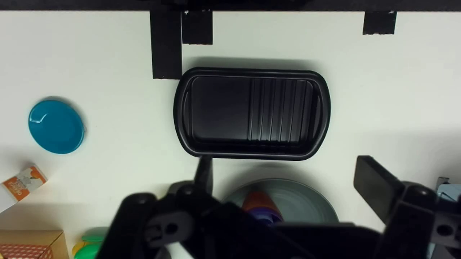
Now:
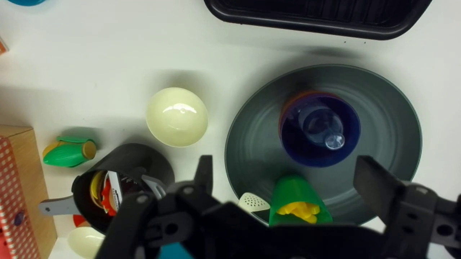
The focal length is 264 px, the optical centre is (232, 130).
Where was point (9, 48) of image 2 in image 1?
[48, 178]
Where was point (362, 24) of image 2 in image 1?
[286, 152]
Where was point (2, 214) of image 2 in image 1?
out of view
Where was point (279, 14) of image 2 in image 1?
[232, 149]
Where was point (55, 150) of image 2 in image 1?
[82, 250]
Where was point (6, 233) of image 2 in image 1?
out of view
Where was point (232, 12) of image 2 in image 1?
[201, 151]
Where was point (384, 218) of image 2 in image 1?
on the gripper
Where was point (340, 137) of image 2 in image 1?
hidden
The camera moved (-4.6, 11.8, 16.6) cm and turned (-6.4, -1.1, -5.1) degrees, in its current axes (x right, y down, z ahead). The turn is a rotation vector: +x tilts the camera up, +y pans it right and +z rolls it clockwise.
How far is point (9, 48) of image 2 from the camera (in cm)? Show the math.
Same point in image 1: (48, 178)
Lens distortion: small
With the camera's turn undone = (48, 178) rotated by (6.4, 1.1, 5.1) degrees = (55, 132)
Shift in y = 132 - 48 = 84 px
Pixels from centre = 132 - 130 = 2 px
Depth = (focal length * move down - pixels from centre * move ahead) / shift = (264 * 11.8 - 2 * 16.6) / 84 = (3115.2 - 33.2) / 84 = 3082 / 84 = 36.7 cm
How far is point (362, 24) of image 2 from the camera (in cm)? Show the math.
Same point in image 1: (286, 152)
Lens distortion: small
With the camera's turn undone = (286, 152) rotated by (6.4, 1.1, 5.1) degrees = (290, 127)
Shift in y = 127 - 24 = 103 px
Pixels from centre = 127 - 130 = -3 px
Depth = (focal length * move down - pixels from centre * move ahead) / shift = (264 * 11.8 - (-3) * 16.6) / 103 = (3115.2 - (-49.8)) / 103 = 3165 / 103 = 30.7 cm
